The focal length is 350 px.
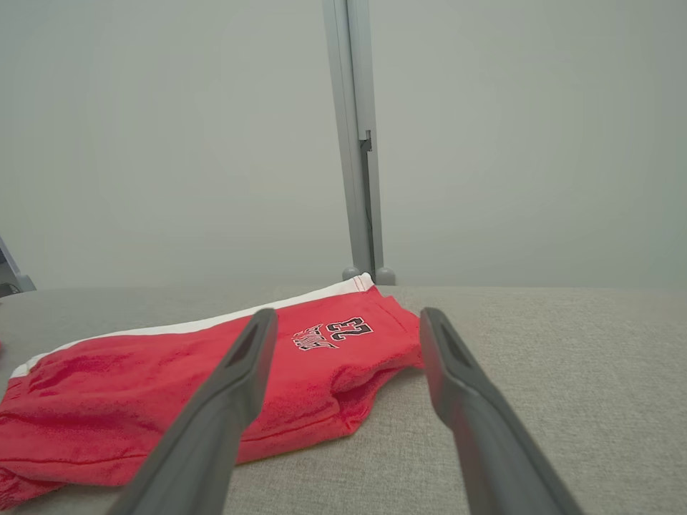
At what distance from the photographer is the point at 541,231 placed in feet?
2.03

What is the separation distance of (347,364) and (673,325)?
0.895 ft

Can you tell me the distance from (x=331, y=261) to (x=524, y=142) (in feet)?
1.33

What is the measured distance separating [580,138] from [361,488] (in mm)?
602

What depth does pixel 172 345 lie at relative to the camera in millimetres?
250

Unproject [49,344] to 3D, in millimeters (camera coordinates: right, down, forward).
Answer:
(-294, 86, 337)

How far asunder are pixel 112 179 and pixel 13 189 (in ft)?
0.98

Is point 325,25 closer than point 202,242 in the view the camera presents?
Yes

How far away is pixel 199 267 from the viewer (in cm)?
82.0

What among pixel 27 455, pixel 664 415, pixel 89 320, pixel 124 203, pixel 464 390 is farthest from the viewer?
pixel 124 203

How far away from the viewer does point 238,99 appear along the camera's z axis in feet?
2.13

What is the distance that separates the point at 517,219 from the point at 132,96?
2.444 ft

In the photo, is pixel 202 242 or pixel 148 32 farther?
pixel 202 242

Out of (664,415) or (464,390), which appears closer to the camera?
(464,390)

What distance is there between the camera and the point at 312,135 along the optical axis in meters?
0.65

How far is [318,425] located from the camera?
18.6 cm

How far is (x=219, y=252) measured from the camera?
79.1cm

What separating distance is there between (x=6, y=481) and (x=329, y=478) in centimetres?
16.9

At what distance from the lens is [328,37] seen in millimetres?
582

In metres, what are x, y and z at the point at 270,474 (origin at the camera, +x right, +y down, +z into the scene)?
(-0.039, 0.118, 0.181)

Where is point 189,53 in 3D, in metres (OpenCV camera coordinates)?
(-0.267, -0.353, 0.632)

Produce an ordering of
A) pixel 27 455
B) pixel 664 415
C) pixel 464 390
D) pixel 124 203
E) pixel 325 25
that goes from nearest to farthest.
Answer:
pixel 464 390, pixel 27 455, pixel 664 415, pixel 325 25, pixel 124 203

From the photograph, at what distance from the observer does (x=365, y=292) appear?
0.33m
